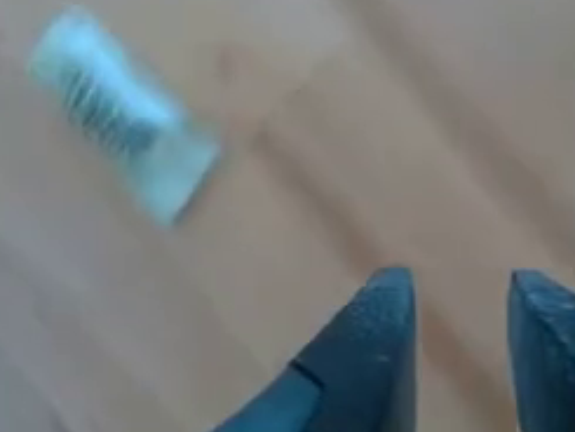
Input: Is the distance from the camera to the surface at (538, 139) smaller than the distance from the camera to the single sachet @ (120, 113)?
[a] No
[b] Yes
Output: [b]
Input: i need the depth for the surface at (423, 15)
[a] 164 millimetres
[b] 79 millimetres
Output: [a]
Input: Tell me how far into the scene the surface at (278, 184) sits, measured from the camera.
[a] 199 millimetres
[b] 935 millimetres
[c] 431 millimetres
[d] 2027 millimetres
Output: [a]
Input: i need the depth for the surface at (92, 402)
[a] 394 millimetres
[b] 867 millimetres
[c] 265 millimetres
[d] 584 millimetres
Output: [c]
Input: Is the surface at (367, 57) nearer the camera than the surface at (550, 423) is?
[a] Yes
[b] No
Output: [b]
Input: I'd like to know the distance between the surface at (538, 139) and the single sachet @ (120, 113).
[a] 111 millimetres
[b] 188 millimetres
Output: [a]
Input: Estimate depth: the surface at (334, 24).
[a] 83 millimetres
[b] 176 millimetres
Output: [b]
